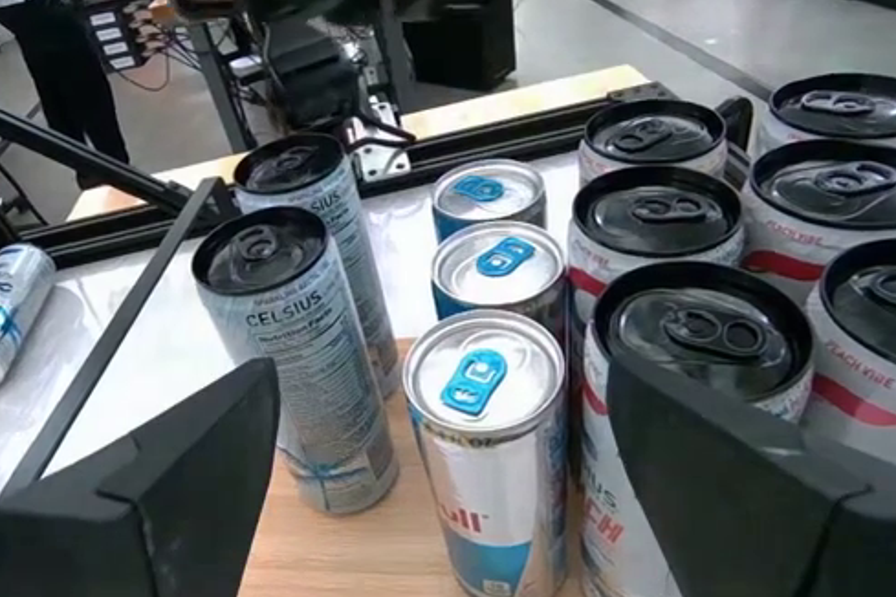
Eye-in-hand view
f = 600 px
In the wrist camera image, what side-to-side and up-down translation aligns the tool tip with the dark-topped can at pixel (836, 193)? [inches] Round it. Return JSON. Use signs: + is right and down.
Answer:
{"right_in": 5, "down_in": -1}
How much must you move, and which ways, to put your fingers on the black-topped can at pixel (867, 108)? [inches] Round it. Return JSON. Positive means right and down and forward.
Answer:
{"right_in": 7, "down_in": -2, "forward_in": 5}
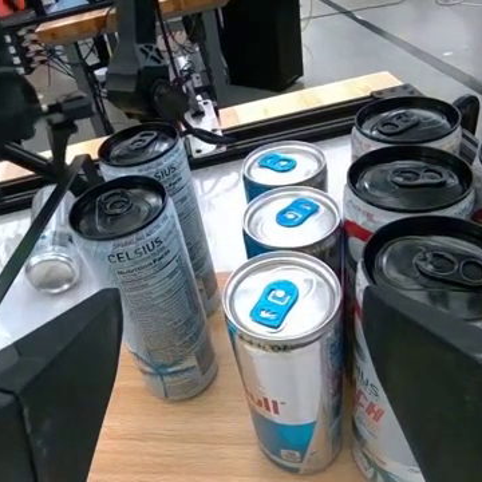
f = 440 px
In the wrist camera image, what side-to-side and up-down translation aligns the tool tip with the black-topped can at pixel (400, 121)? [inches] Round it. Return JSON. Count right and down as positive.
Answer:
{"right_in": 4, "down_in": -1}
